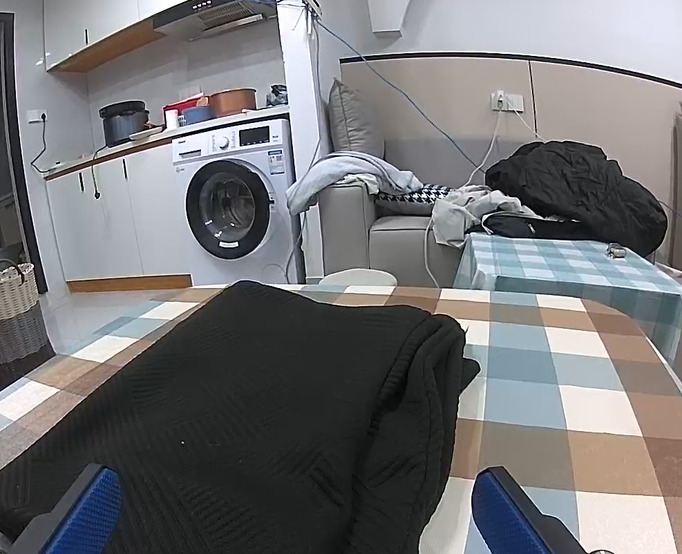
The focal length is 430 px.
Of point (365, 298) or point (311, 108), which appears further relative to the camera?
point (311, 108)

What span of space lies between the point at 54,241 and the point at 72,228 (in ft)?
0.934

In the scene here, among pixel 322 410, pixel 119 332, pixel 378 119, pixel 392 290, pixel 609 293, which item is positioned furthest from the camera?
pixel 378 119

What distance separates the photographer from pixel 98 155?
2.398 meters

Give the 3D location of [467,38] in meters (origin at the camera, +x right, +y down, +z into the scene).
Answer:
(0.788, -1.468, 2.188)

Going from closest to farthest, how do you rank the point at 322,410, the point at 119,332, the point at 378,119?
1. the point at 322,410
2. the point at 119,332
3. the point at 378,119

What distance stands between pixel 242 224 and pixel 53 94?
2.149 meters

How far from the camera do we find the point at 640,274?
1.030 m

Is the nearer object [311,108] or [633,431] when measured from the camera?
[633,431]

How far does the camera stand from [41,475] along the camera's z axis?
0.171 m

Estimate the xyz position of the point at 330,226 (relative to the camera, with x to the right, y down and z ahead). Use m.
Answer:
(-0.041, -0.212, 1.756)

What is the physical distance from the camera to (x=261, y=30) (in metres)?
2.476

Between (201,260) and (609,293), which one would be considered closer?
(609,293)

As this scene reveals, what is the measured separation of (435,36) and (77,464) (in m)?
2.690

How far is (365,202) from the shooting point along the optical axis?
1722mm

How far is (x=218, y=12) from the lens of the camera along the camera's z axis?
2.172 metres

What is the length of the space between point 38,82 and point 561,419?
11.801 ft

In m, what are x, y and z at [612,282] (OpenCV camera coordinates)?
(0.720, -0.017, 0.953)

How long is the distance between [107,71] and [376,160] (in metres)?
2.528

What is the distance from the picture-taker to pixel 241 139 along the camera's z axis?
6.488 ft

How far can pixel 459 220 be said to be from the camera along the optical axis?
5.135ft

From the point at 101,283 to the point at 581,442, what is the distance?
9.855 ft

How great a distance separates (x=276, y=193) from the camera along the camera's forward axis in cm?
199.9
